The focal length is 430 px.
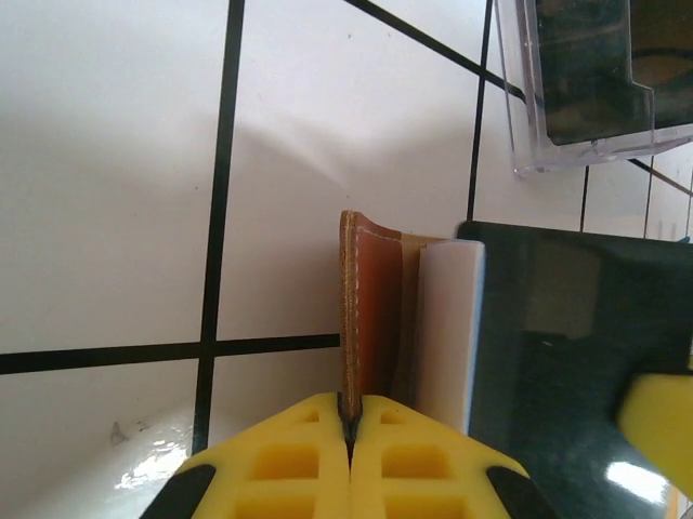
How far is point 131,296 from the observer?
9.2 cm

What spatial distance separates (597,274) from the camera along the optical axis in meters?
0.098

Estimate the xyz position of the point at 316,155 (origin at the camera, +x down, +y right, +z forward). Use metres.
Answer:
(-0.030, -0.008, 0.119)

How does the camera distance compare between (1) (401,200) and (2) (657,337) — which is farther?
(1) (401,200)

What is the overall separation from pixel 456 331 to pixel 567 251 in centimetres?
3.2

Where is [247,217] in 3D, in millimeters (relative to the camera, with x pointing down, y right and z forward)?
(-11, -24, 108)

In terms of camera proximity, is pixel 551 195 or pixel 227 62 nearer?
pixel 227 62

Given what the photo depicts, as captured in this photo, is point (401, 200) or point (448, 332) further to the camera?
point (401, 200)

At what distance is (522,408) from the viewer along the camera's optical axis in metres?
0.099

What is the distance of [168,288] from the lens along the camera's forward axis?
9.7 centimetres

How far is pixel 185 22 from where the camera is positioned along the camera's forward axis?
0.311ft

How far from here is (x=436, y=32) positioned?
0.479 ft

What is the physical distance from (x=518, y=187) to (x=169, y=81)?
0.146m

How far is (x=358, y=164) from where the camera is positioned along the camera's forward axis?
129 millimetres

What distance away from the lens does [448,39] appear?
0.150 m

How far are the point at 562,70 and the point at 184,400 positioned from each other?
0.184 meters

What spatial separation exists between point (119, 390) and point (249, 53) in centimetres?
8.4

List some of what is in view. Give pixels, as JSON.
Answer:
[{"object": "clear plastic tray", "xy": [585, 151]}]
